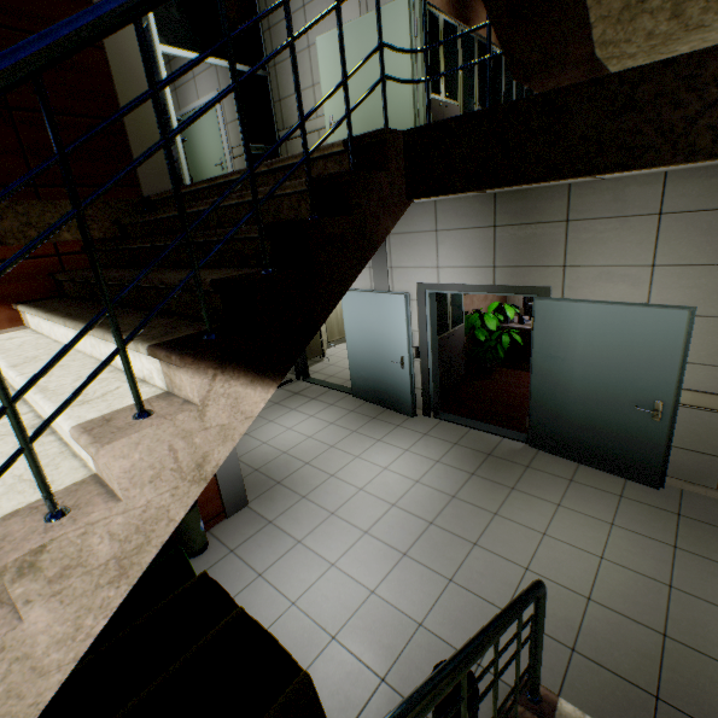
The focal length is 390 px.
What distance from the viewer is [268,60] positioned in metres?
1.32

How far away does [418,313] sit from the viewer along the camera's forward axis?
5804 mm

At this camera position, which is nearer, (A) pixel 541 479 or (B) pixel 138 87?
(B) pixel 138 87

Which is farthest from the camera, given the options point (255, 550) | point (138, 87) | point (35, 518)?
point (255, 550)

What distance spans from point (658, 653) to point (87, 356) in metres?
4.17

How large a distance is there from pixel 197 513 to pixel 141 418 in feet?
10.9

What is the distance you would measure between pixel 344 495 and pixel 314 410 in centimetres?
242

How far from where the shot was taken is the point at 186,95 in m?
7.88

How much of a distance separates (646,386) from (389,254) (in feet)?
12.0

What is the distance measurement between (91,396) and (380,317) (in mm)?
4957

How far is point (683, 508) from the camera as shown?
3980mm

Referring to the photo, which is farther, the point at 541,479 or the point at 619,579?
the point at 541,479

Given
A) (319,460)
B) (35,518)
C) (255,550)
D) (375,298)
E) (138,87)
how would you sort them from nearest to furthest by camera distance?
1. (35,518)
2. (138,87)
3. (255,550)
4. (319,460)
5. (375,298)

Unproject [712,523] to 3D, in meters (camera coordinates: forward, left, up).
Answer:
(3.77, -3.48, -1.61)

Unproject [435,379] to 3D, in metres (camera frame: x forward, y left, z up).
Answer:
(6.12, -1.21, -0.32)

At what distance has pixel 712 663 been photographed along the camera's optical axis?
8.81ft

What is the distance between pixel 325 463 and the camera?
5397 mm

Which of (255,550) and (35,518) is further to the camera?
(255,550)

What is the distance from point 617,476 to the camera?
14.7 ft

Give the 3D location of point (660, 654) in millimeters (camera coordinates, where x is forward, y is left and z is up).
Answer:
(2768, -2163, -2115)

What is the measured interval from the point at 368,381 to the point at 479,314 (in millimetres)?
2777

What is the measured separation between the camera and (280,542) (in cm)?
415

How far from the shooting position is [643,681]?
263 cm
